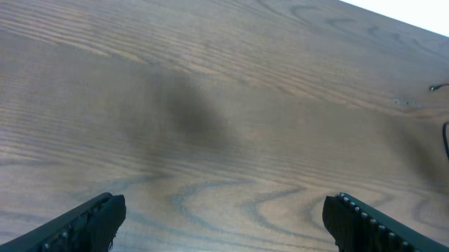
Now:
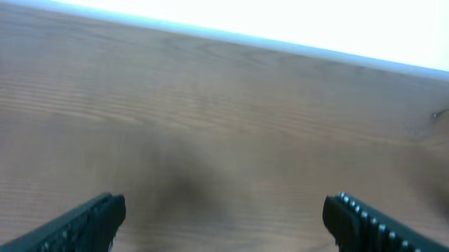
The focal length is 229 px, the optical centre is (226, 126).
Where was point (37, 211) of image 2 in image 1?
[53, 134]
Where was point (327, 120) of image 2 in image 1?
[326, 80]
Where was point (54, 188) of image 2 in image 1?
[66, 117]
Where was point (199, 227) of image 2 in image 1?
[193, 163]
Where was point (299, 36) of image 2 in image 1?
out of view
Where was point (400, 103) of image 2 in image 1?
[402, 72]
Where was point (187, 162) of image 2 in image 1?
[187, 105]
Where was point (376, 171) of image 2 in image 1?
[359, 134]
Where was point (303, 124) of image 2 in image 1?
[301, 82]
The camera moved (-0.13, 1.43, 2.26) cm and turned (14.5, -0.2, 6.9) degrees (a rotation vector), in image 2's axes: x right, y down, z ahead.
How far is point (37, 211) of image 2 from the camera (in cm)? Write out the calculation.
Match in image 1: (53, 134)
Lens distortion: small
With the camera's turn undone = (53, 134) rotated by (-14.5, 0.2, -6.9) degrees = (51, 216)
Disparity in x = 51 - 37 = 14 px
Pixels from centre = 51 - 226 = -175 px
Depth = (focal length * move right - pixels from centre * move ahead) / disparity = (229 * (-0.13) - (-175) * 2.26) / 14 = (-29.77 - (-395.5)) / 14 = 365.73 / 14 = 26.1 cm
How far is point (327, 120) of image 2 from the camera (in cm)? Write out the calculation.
Match in image 1: (326, 80)
Lens distortion: small
With the camera's turn undone = (326, 80) rotated by (-14.5, 0.2, -6.9) degrees = (322, 127)
Disparity in y = 127 - 120 = 7 px, too small to triangulate
Depth: about 48.2 cm
